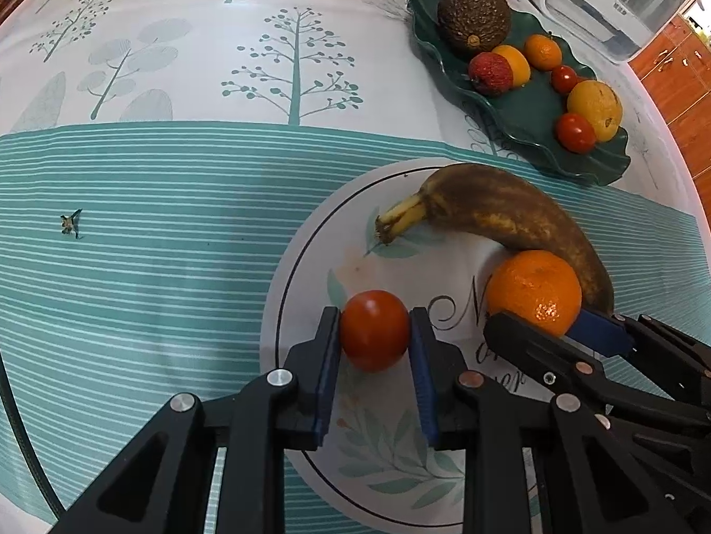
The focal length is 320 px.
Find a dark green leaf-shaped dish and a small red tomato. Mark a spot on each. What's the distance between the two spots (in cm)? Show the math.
Dark green leaf-shaped dish: at (529, 116), depth ≈ 21.6 cm
Small red tomato: at (374, 330), depth ≈ 10.7 cm
Gap across the image ≈ 17.4 cm
Depth gap = 21.6 - 10.7 = 10.9 cm
Total distance = sqrt(gap across the image^2 + depth gap^2) = sqrt(17.4^2 + 10.9^2) = 20.5 cm
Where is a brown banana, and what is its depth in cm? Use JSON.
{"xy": [507, 216], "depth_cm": 14.3}
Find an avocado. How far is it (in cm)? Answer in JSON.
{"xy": [472, 17], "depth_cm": 18.8}
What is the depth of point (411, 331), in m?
0.11
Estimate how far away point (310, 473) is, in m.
0.10
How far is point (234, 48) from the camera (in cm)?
17.2
